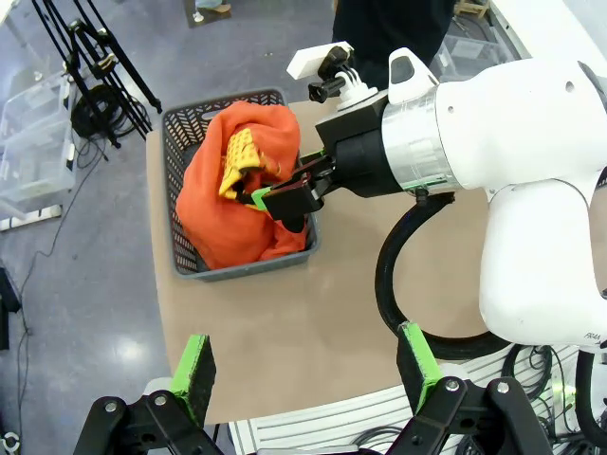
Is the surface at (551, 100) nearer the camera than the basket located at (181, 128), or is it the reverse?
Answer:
The surface at (551, 100) is closer to the camera.
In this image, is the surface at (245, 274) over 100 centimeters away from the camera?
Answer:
No
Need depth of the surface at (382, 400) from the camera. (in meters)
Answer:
Approximately 0.678 meters.
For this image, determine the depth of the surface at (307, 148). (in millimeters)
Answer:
Roughly 677 millimeters from the viewpoint.
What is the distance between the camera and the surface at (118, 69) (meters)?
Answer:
Depth: 1.784 meters.
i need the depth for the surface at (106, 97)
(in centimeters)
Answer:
167.8 centimeters or so.
